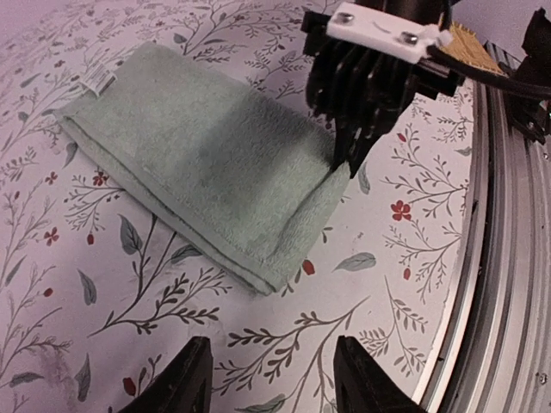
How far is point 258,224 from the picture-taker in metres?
0.18

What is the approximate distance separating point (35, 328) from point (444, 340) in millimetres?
294

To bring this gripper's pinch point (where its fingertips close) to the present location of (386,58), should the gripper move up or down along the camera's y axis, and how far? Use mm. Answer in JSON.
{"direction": "up", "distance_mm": 97}

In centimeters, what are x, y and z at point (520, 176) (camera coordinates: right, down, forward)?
(27.3, -2.8, 24.4)

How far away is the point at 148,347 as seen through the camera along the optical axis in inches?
5.76

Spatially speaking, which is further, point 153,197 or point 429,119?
point 429,119

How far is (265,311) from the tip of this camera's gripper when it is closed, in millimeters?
72

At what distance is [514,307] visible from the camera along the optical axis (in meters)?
0.17

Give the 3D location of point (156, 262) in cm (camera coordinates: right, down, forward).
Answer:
(-7.3, 3.8, 17.3)

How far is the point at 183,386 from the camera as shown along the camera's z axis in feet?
0.21

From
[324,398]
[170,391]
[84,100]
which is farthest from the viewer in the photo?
[84,100]

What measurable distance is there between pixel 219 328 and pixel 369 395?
0.378 ft

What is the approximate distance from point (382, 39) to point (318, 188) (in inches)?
4.86

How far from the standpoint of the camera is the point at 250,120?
22.4cm

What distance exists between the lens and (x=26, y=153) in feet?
0.67

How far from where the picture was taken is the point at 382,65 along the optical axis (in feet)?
0.26

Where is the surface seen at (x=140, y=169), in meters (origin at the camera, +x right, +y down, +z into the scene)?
(-0.094, -0.023, 0.193)

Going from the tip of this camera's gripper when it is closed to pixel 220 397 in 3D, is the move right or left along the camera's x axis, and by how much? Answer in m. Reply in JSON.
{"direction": "left", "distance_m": 0.029}

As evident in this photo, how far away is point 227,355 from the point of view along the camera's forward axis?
14.9 cm

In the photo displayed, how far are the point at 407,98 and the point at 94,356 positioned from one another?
0.671 feet

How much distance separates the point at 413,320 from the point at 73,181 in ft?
0.88

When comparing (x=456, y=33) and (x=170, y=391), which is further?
(x=456, y=33)

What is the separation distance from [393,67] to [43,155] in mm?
273

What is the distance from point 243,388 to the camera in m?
0.14

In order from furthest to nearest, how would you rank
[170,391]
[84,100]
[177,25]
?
[177,25] > [84,100] > [170,391]

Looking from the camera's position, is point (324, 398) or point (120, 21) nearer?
point (324, 398)

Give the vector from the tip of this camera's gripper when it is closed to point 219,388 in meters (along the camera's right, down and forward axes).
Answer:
(-0.030, 0.052, 0.046)
